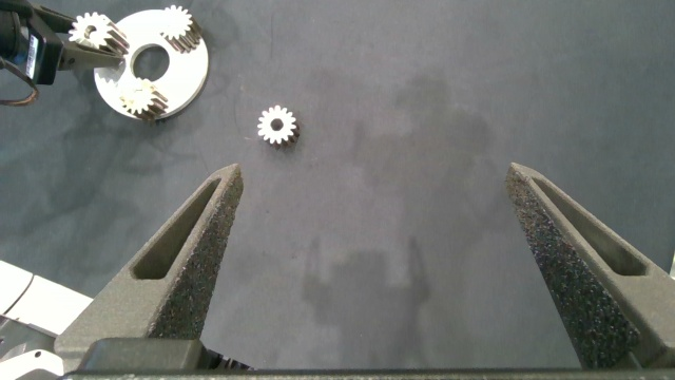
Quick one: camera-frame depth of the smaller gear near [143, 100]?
0.385 meters.
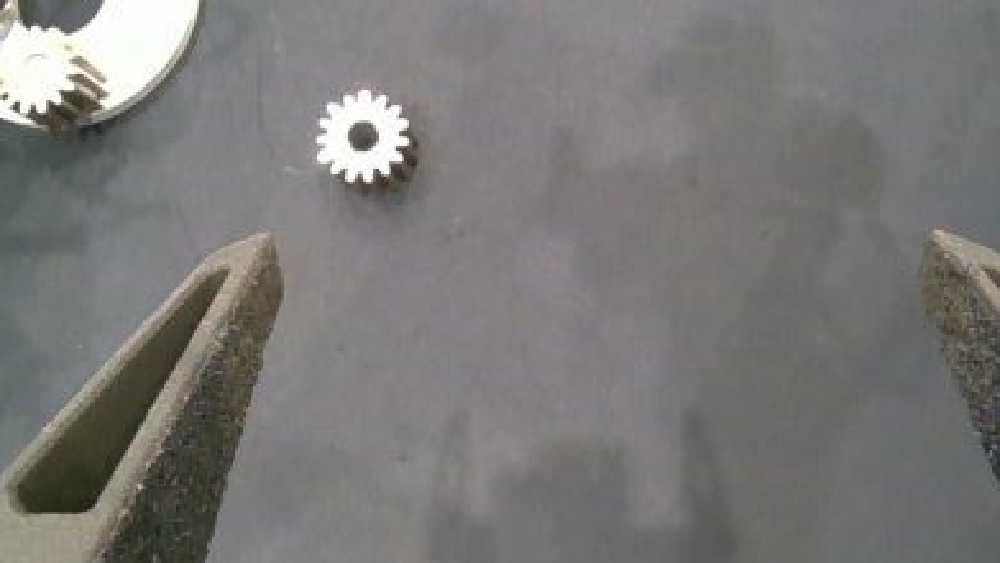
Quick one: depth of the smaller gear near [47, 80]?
0.384 meters.
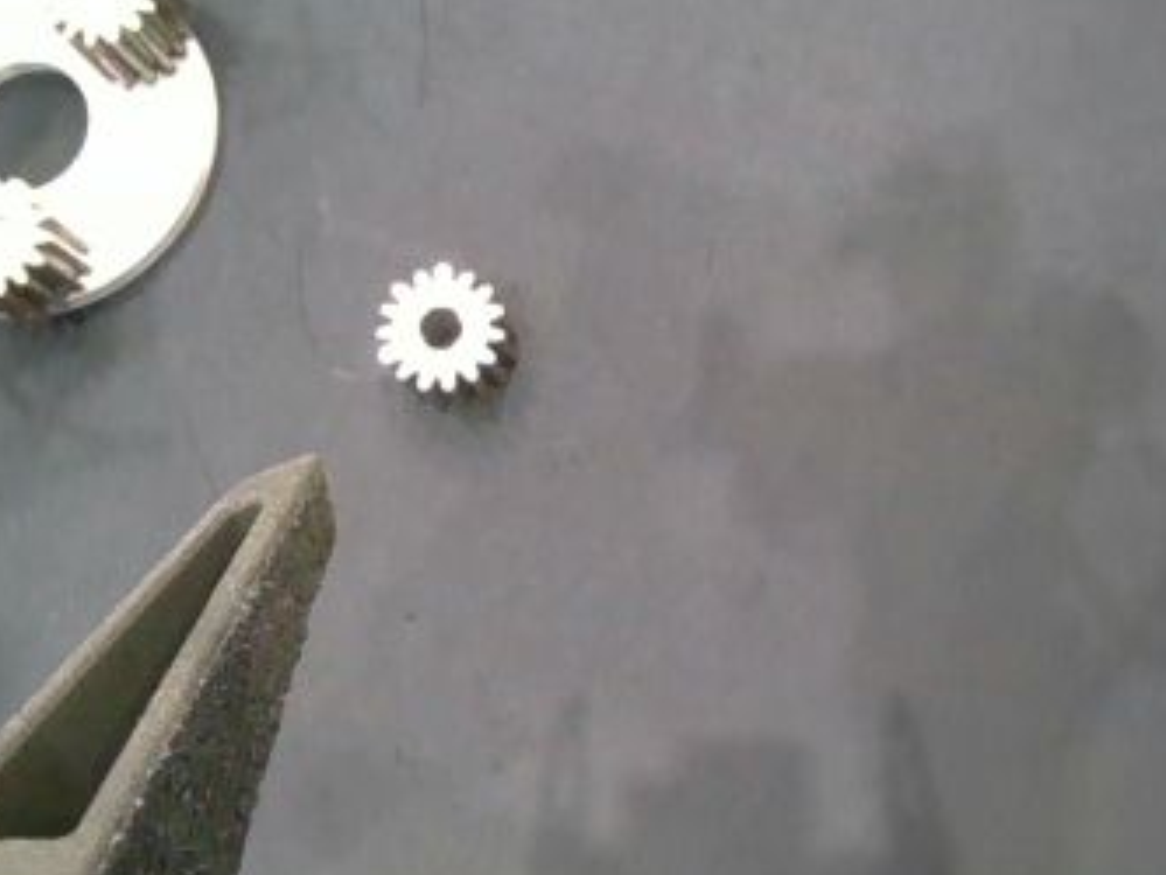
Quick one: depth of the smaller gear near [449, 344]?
0.385 meters.
